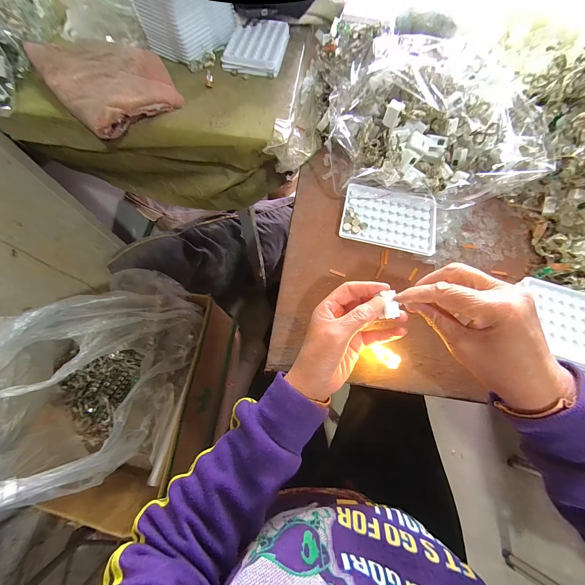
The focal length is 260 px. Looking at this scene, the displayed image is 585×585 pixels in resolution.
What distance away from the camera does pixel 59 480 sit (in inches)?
12.37

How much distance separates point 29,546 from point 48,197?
3.402 feet

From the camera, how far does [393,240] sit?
0.353 metres

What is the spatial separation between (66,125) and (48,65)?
86 millimetres

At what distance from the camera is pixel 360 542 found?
0.749ft

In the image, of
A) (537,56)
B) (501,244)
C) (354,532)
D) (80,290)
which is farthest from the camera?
(80,290)

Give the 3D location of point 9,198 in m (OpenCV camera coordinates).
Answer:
(-0.457, -0.152, 0.416)

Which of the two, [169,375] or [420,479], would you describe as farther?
[169,375]

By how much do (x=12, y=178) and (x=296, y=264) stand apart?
48.6 centimetres

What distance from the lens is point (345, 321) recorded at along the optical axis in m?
0.246

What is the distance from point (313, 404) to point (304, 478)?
296 mm

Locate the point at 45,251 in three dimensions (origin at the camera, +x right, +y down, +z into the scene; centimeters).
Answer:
(-45.9, -7.7, 47.9)

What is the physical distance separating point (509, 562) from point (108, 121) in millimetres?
1426

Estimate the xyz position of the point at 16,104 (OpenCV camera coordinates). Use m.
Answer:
(-0.400, -0.273, 0.374)

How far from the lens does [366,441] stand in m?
0.472

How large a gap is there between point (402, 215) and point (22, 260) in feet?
2.053

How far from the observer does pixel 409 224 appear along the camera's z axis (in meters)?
0.364

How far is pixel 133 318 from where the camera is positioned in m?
0.469

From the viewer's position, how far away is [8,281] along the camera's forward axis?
431mm

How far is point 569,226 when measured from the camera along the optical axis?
361mm

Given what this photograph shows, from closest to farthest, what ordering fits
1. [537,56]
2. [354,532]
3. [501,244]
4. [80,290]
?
[354,532], [501,244], [537,56], [80,290]

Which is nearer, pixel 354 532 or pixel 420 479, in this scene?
pixel 354 532
